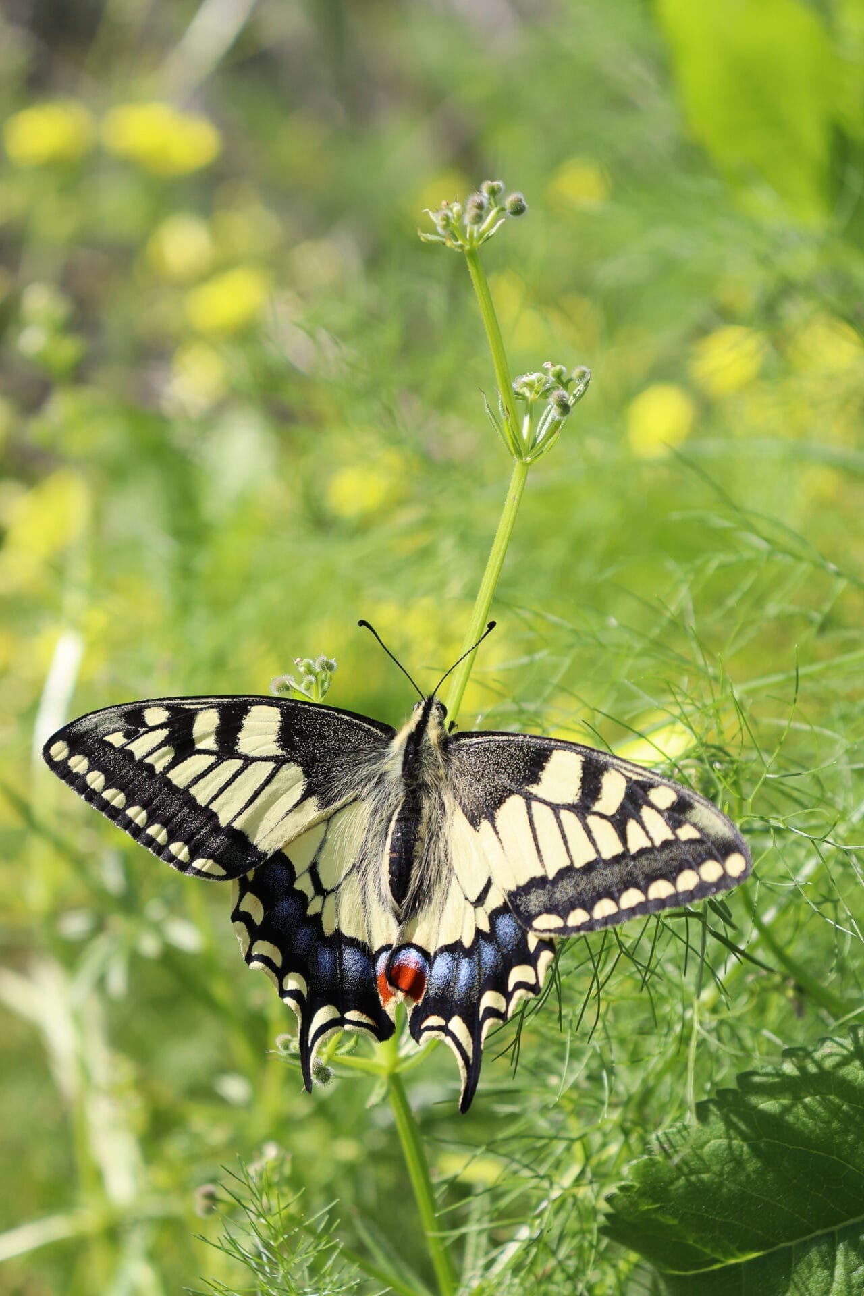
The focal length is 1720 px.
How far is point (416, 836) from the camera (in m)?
0.223
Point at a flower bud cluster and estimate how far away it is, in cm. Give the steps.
Pixel: (474, 217)
Edges: (424, 241), (521, 194)
Size in the image = √((521 − 424)² + (241 − 194)²) = 108 px
Physical size ≈ 1.2 cm
Depth = focal length × physical size / size in the image = 1720 × 1.2 / 108 = 19.1 cm
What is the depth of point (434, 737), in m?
0.227
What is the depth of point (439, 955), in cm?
21.3
